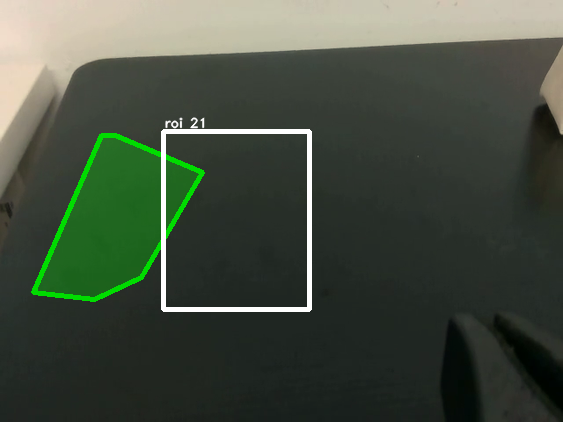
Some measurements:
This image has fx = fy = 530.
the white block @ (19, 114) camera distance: 496 millimeters
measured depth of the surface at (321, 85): 507 millimeters
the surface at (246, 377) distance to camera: 276 millimeters
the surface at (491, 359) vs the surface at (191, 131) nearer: the surface at (491, 359)
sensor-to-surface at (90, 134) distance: 452 millimeters
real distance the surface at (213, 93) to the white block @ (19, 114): 179 millimeters
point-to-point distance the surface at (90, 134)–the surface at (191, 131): 85 millimeters
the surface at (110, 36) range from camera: 559 millimeters
